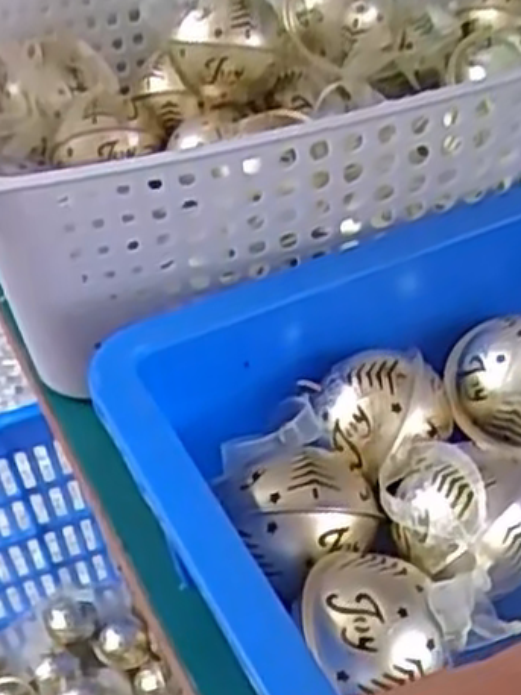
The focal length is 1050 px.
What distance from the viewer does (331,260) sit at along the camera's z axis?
393 millimetres

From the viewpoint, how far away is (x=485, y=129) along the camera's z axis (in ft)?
1.321

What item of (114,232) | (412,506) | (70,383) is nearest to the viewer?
(412,506)

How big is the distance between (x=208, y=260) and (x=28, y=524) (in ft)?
2.177

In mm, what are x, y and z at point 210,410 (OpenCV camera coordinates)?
(-18, 23, 387)

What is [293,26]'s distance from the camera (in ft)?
1.788

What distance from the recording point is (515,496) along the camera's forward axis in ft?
1.082

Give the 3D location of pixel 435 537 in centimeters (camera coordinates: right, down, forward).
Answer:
(5.6, 6.1, 33.3)

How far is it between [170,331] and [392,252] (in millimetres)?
87

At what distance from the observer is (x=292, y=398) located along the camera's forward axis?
386 mm

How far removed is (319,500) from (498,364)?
9.3cm

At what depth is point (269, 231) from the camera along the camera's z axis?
405 millimetres

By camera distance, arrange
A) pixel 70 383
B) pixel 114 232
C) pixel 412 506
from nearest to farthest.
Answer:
pixel 412 506 < pixel 114 232 < pixel 70 383

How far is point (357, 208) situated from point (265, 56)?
130mm

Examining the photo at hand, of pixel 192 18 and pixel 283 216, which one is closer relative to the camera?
pixel 283 216

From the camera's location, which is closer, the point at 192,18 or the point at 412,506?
the point at 412,506

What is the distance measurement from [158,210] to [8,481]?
25.19 inches

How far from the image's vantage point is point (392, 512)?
1.127 feet

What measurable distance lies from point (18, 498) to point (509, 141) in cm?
69.4

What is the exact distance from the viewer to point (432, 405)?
0.376 metres

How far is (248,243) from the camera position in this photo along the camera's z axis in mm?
407

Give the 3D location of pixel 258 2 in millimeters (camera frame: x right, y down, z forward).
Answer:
(-1, -152, 500)

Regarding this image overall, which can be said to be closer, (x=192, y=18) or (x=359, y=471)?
(x=359, y=471)
